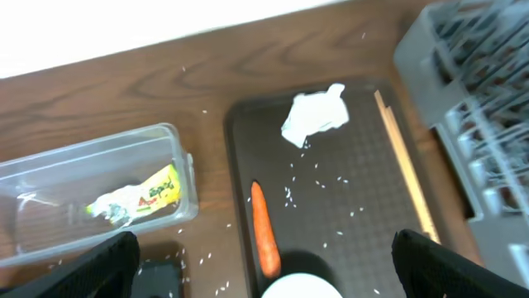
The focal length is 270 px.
Checking the green-yellow wrapper at [136, 197] against the carrot at [264, 228], the one nearer my gripper is the carrot.
